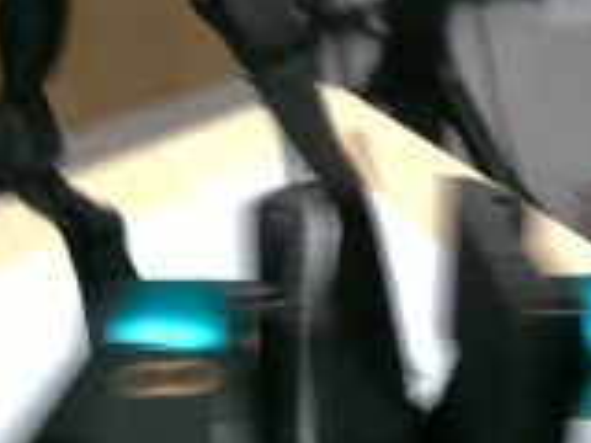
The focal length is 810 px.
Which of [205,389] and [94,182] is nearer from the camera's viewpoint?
[205,389]

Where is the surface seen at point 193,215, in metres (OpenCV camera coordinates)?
(-0.052, -0.003, 0.412)

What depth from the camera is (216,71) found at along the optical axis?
2.03m

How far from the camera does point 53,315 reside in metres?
0.36

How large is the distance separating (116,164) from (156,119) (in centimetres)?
149.8

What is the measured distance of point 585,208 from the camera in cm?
152.9

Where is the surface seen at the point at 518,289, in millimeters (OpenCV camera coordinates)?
(23, 7, 82)

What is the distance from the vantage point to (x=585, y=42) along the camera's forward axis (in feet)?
6.81

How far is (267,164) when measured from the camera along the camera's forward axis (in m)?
0.46

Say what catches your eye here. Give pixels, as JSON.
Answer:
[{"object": "strap", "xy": [256, 20]}]

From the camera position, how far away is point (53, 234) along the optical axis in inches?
16.70

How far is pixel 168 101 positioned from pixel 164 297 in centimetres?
196.4

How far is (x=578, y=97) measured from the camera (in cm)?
185.4

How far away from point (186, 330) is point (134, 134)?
187.2cm

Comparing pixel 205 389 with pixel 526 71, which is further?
pixel 526 71

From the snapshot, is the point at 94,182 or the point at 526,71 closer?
the point at 94,182

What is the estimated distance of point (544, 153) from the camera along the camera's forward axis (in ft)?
5.54

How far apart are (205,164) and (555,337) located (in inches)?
15.85
